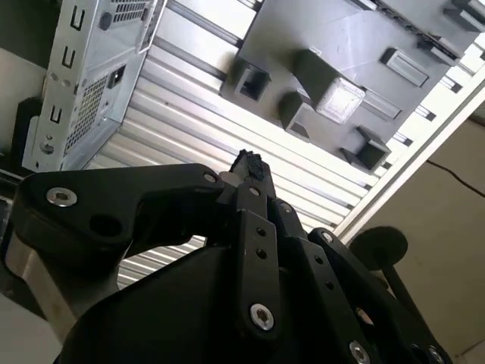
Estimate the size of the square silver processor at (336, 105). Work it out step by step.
True size ≈ 2.8 cm
Edge pixels: (328, 118), (352, 84)
Apparent size = √((352 - 328)² + (118 - 84)²) = 42 px
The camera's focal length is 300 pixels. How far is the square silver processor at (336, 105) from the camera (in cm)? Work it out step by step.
Distance from the camera = focal length · true size / apparent size = 300 · 2.8 / 42 = 20.0 cm
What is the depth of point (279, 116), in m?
0.362
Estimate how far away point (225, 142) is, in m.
0.384
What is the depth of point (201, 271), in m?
0.076
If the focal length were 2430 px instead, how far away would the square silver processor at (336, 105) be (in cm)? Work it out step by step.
Distance from the camera = focal length · true size / apparent size = 2430 · 2.8 / 42 = 162.0 cm
